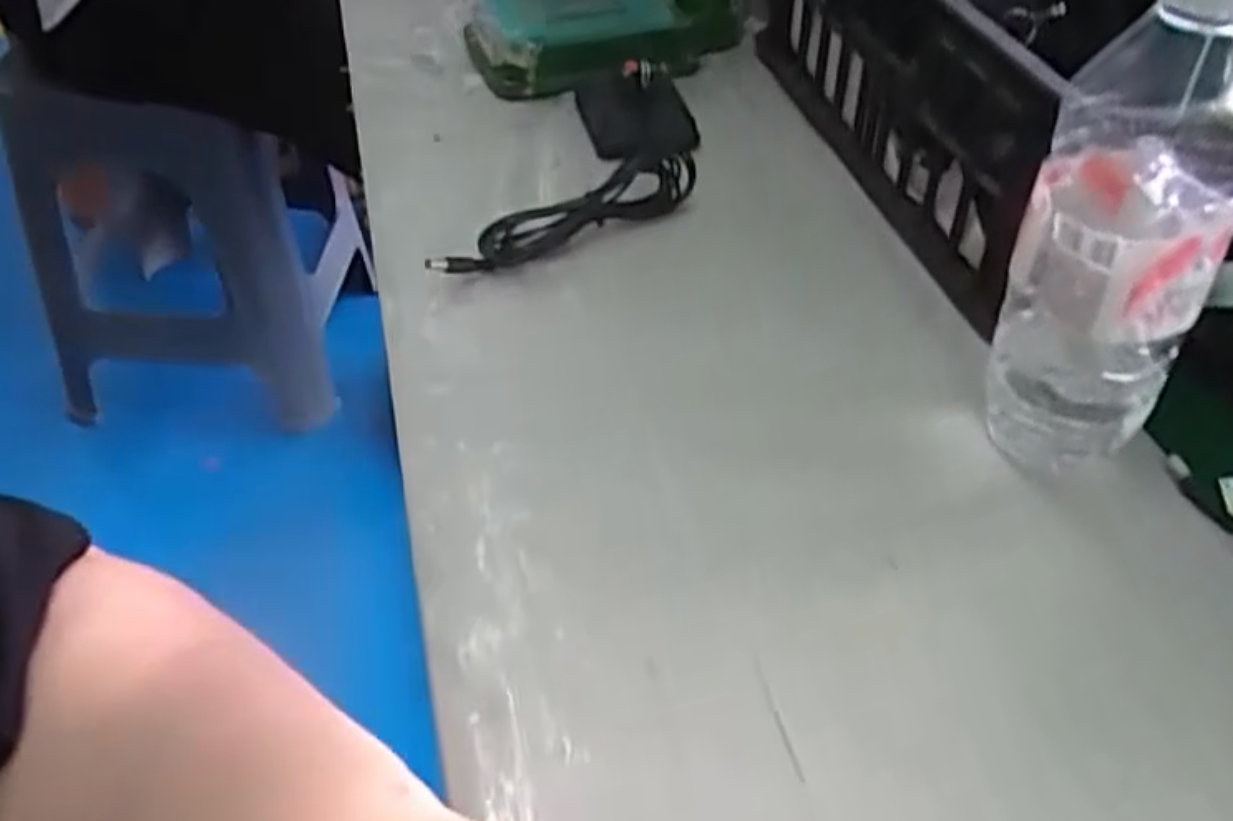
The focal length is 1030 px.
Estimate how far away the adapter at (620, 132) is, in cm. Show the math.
Edges: (426, 261), (697, 169)
Physical size ~ 16.9 cm
Size in the image = sqrt((697 - 426)**2 + (261 - 169)**2) = 286 px
Depth = focal length * physical size / size in the image = 1030 * 16.9 / 286 = 60.9 cm
